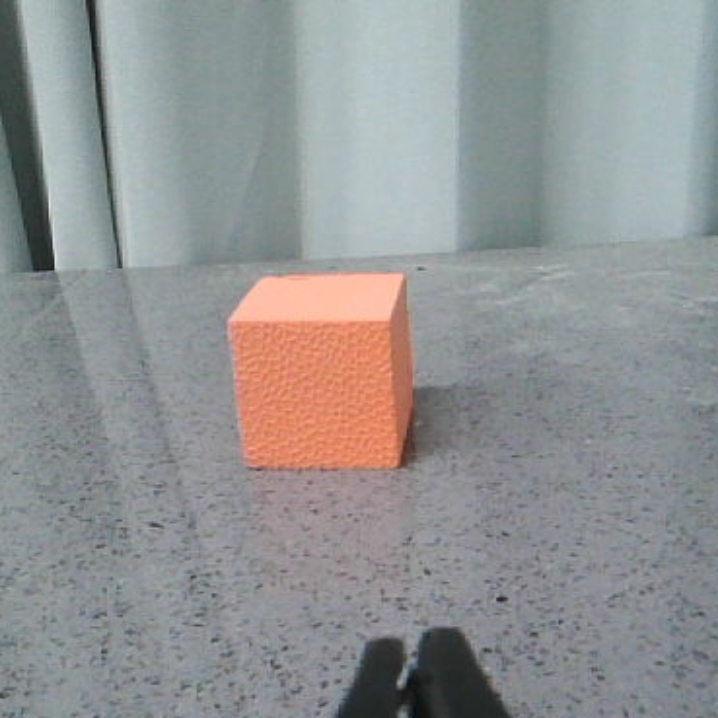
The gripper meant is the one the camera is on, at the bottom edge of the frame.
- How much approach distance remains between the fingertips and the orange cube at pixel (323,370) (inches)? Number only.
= 9.4
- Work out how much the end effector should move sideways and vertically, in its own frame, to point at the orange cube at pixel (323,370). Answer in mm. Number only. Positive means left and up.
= [+37, -26]
